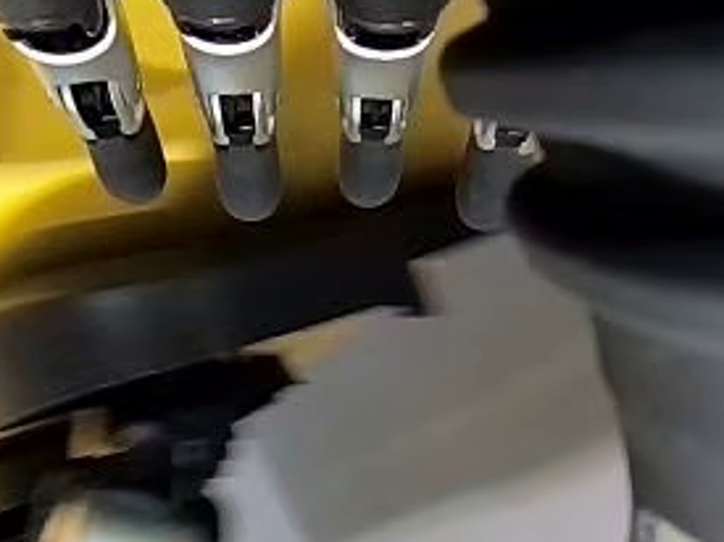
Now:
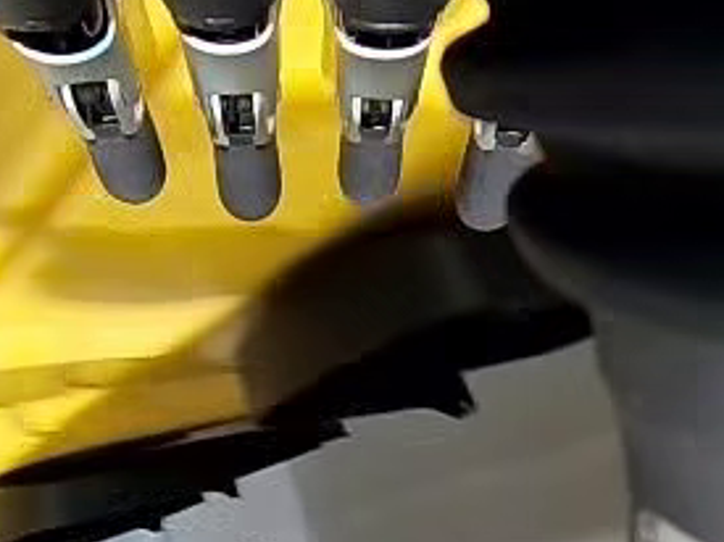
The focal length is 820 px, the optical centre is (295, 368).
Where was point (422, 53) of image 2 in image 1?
on the gripper
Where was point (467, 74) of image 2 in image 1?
on the gripper
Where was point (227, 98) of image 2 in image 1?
on the gripper
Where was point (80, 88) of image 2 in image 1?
on the gripper
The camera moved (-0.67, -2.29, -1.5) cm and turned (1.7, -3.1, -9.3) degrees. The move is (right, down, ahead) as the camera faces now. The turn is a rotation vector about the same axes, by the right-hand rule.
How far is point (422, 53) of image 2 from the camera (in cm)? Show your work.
Match in image 1: it moves with the camera, so can't triangulate
Depth by eye ~ 11.7 cm
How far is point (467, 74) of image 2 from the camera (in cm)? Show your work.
Match in image 1: it moves with the camera, so can't triangulate
Depth by eye ~ 6.9 cm
